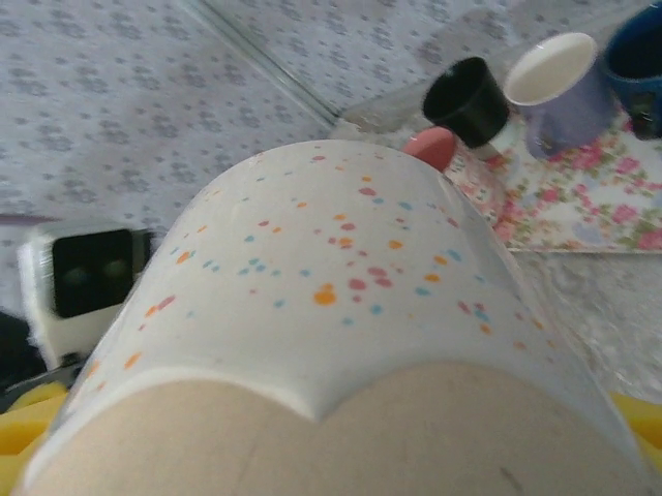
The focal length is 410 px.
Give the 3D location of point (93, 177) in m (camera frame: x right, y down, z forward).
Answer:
(-0.397, -0.119, 0.665)

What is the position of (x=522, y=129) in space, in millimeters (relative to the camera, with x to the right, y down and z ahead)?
(239, -149, 503)

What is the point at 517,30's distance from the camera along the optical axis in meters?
0.58

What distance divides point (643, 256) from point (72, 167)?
0.77 meters

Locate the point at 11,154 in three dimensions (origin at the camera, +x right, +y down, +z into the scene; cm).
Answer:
(-48.0, -14.1, 59.9)

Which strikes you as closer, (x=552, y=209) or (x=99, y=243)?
(x=99, y=243)

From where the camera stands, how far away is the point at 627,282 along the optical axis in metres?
0.35

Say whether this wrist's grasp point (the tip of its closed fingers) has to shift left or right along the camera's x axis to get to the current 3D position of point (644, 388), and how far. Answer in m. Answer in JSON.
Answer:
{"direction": "right", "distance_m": 0.242}

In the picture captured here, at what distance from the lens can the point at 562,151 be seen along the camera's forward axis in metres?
0.45

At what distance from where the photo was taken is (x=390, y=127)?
2.408ft

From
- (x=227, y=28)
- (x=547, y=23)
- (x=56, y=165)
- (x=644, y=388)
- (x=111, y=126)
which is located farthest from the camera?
(x=227, y=28)

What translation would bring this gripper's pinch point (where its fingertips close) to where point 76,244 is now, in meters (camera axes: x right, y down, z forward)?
(-0.116, -0.037, 0.086)

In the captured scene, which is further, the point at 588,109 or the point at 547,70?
the point at 547,70

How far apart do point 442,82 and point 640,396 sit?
0.39 meters

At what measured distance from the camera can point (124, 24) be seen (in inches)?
26.97

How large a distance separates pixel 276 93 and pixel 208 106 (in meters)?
0.16

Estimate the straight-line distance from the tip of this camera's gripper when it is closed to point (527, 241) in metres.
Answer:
0.40

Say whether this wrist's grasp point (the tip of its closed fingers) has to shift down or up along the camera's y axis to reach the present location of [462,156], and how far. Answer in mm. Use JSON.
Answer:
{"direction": "up", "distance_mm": 129}

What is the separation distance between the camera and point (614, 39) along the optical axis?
1.188ft

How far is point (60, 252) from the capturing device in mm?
175

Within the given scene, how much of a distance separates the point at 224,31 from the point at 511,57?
0.53 metres

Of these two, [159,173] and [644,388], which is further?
[159,173]

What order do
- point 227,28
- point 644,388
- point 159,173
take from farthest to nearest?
point 227,28 → point 159,173 → point 644,388

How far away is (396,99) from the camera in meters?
0.76

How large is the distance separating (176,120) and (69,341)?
0.64m

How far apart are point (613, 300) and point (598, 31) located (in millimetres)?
357

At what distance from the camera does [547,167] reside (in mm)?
454
